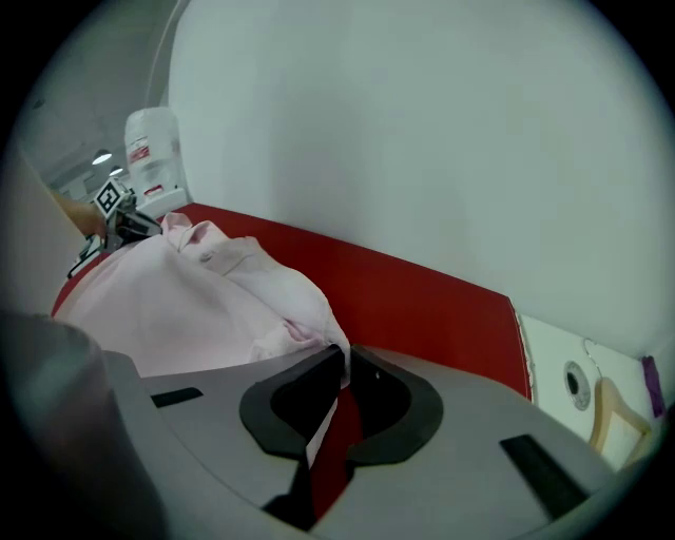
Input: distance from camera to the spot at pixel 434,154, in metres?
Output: 0.147 m.
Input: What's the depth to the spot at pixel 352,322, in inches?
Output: 5.9 in.
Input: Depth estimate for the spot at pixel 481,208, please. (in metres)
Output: 0.148 m.
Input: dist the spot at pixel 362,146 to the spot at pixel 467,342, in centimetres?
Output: 26.3 cm.
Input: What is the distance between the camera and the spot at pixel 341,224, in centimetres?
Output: 26.4 cm.
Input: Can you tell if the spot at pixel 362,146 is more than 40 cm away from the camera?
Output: No.
